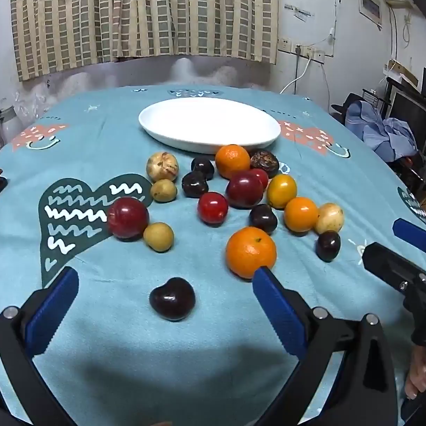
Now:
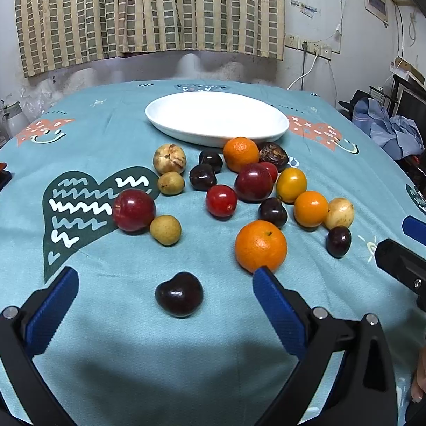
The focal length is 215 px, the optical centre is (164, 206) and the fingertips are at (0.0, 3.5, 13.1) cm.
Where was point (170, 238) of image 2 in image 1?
[163, 244]
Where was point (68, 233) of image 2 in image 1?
[64, 240]
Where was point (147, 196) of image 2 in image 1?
[140, 203]
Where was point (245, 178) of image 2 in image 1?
[236, 185]
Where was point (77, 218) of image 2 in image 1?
[72, 225]
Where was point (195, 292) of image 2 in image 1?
[188, 296]
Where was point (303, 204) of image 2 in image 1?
[293, 210]
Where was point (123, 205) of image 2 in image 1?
[118, 213]
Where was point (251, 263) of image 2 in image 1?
[242, 268]
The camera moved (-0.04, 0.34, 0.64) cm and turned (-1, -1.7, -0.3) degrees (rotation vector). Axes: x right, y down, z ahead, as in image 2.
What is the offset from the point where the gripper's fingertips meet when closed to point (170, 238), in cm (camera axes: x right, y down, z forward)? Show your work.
Same point in image 1: (163, 244)
Lens distortion: small
With the camera's turn undone = (163, 244) rotated by (1, 1.7, 0.3) degrees = (169, 240)
Shift in y = 240 - 238 = 2 px, too small to triangulate
Depth by eye ≈ 17.8 cm
Right of the camera = (x - centre x) · depth / focal length = (170 - 164) · 17.8 / 215 = 0.5 cm
Down from the camera = (y - centre y) · depth / focal length = (238 - 206) · 17.8 / 215 = 2.6 cm
From the fingertips = (right, down, depth) - fingertips = (0.5, 2.6, 17.8) - (0.0, 3.5, 13.1) = (0.5, -0.9, 4.7) cm
Between the fingers? no
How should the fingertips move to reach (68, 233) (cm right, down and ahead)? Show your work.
Same point in image 1: (64, 240)
Lens distortion: too large to triangulate
Depth by eye ≈ 19.1 cm
Right of the camera ≈ -9.3 cm
Down from the camera ≈ 2.6 cm
From the fingertips = (right, down, depth) - fingertips = (-9.3, 2.6, 19.1) - (0.0, 3.5, 13.1) = (-9.3, -0.9, 6.0) cm
Between the fingers? no
